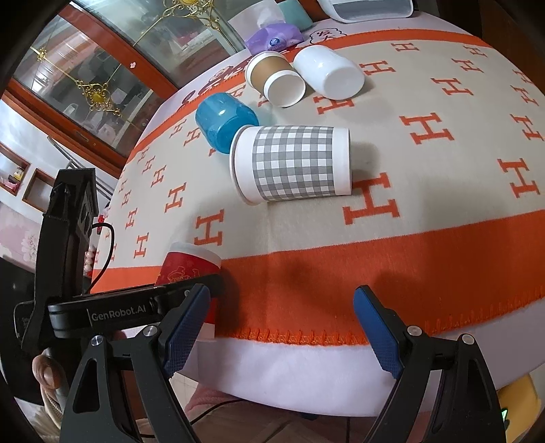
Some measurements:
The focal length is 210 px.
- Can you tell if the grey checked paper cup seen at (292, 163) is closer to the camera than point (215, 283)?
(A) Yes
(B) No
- A
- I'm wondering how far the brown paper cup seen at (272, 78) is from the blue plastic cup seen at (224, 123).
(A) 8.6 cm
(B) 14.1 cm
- A
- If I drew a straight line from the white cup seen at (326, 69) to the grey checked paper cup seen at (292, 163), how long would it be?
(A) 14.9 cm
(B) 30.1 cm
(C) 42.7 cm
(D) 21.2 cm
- A
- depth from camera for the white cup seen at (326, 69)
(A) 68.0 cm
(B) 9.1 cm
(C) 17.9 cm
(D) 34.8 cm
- C
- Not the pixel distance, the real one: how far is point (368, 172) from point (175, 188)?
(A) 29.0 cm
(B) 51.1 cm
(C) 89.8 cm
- A
